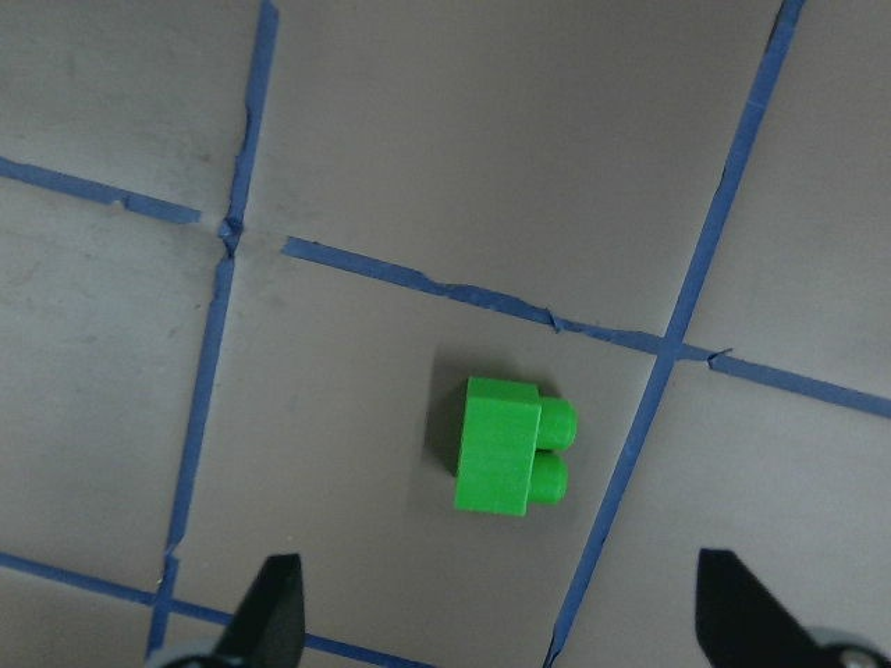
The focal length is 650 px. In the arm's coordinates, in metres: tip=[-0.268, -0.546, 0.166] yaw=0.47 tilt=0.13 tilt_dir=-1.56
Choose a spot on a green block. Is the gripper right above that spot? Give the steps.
Green block: at (515, 427)
Going straight down, the gripper lands at: (490, 363)
Error right in the image: about 0.012 m
Error up in the image: about -0.025 m
Image right, in the arm's axes = (cos(yaw), sin(yaw)) = (cos(0.47), sin(0.47)) = (0.892, 0.453)
Image up, in the arm's axes = (-sin(yaw), cos(yaw)) = (-0.453, 0.892)
Move = error right * image right + error up * image up = 0.012 * (0.892, 0.453) + (-0.025) * (-0.453, 0.892) = (0.022, -0.017) m
Target = tip + move = (-0.268, -0.546) + (0.022, -0.017) = (-0.246, -0.563) m
Distance to move = sqrt(0.022^2 + (-0.017)^2) = 0.028 m
Lined up (within 0.02 m)? 0.028 >= 0.02, so no
